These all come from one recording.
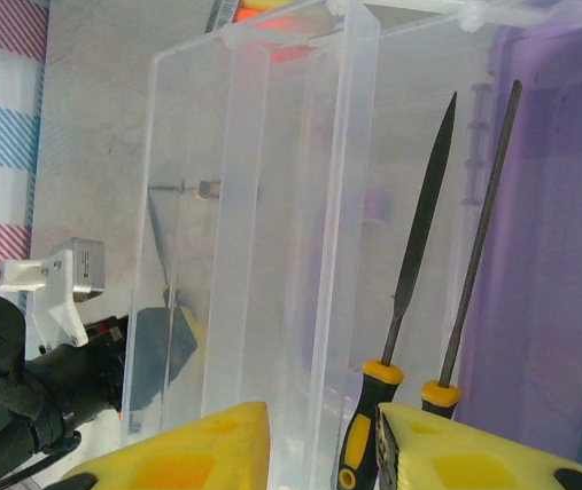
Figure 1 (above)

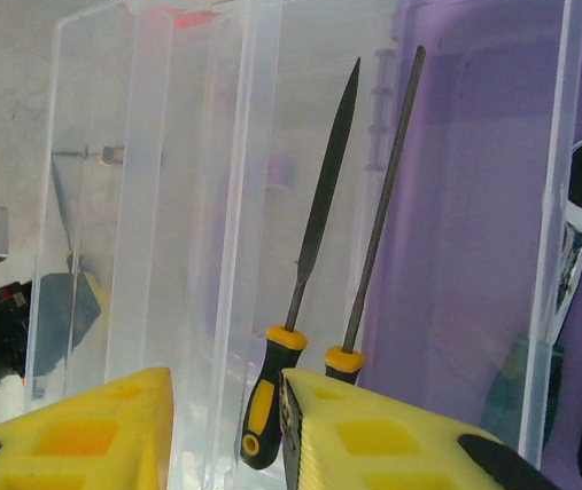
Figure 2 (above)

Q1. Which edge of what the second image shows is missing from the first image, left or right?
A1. right

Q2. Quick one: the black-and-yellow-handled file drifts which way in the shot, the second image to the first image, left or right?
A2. right

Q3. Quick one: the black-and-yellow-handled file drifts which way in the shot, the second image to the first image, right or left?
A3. right

